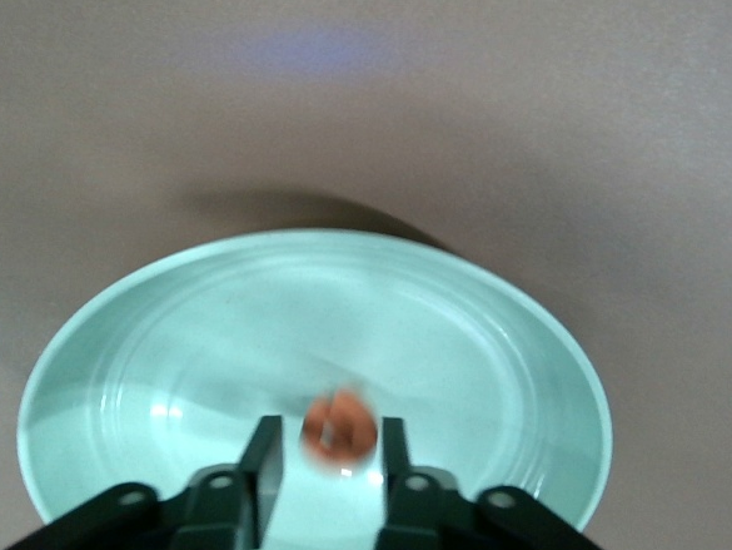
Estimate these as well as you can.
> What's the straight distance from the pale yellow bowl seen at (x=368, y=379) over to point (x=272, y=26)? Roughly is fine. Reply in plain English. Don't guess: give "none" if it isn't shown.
none
> Point to a green plate, then give the depth in cm. Don't guess: give "none" if it isn't shown.
(x=150, y=343), 16 centimetres
